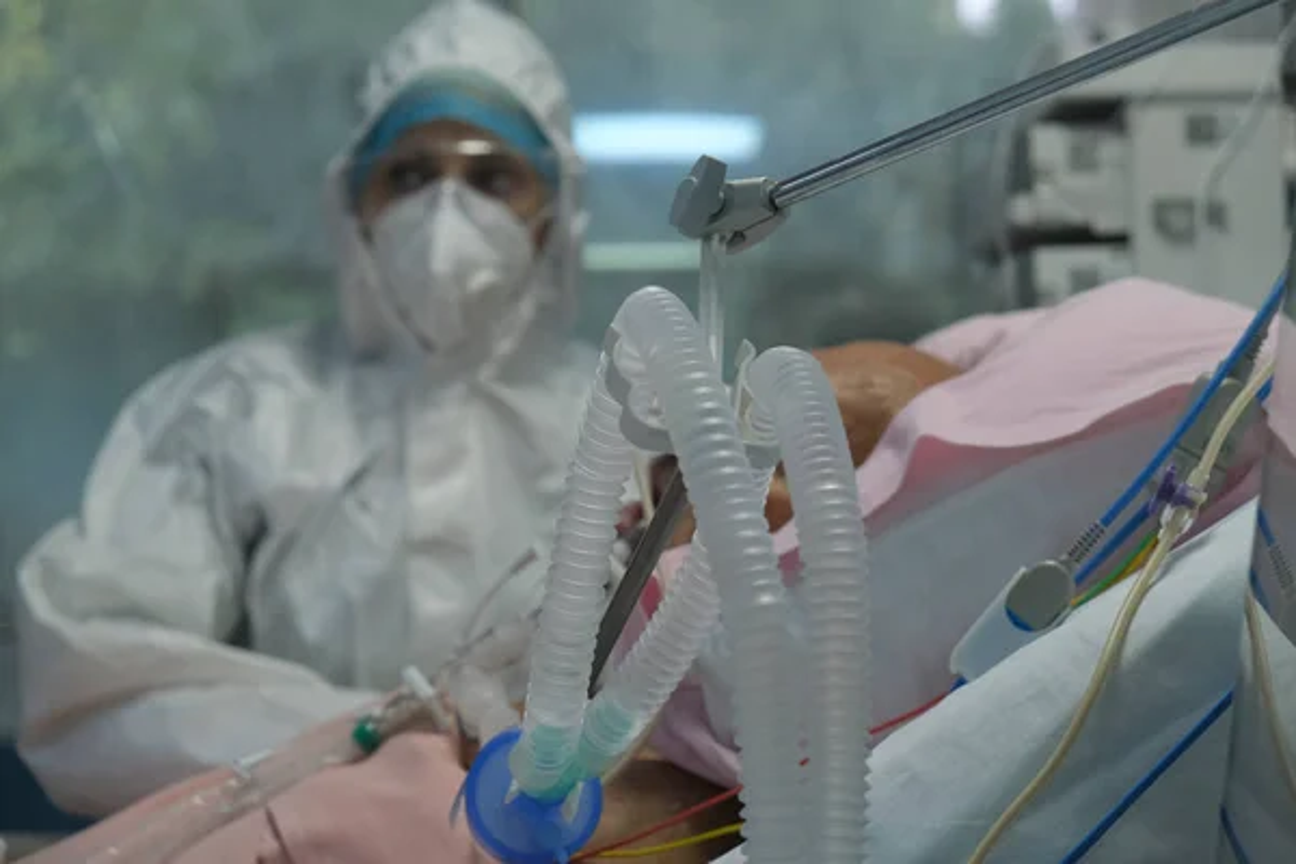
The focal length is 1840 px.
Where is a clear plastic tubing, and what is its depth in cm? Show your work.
Pixel: (571, 603)
Edges: (536, 798), (605, 357)
Apparent size = sqrt((605 - 536)^2 + (798 - 357)^2) = 446 px
Real size: about 16.8 cm
Depth = focal length * real size / apparent size = 1840 * 16.8 / 446 = 69.3 cm
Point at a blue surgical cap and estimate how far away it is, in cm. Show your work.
Pixel: (454, 109)
Edges: (370, 130), (532, 119)
Apparent size = sqrt((532 - 370)^2 + (130 - 119)^2) = 162 px
Real size: about 14.3 cm
Depth = focal length * real size / apparent size = 1840 * 14.3 / 162 = 162.4 cm
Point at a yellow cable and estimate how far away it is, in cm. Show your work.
Pixel: (672, 843)
Edges: (595, 858), (741, 828)
Apparent size = sqrt((741 - 595)^2 + (858 - 828)^2) = 149 px
Real size: about 7.3 cm
Depth = focal length * real size / apparent size = 1840 * 7.3 / 149 = 90.1 cm
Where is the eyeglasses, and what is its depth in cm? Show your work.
Pixel: (465, 169)
Edges: (374, 165), (547, 184)
Apparent size = sqrt((547 - 374)^2 + (184 - 165)^2) = 174 px
Real size: about 15.2 cm
Depth = focal length * real size / apparent size = 1840 * 15.2 / 174 = 160.7 cm
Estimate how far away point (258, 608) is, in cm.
149.0
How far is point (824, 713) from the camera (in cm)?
63.2
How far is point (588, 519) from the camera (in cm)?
68.9
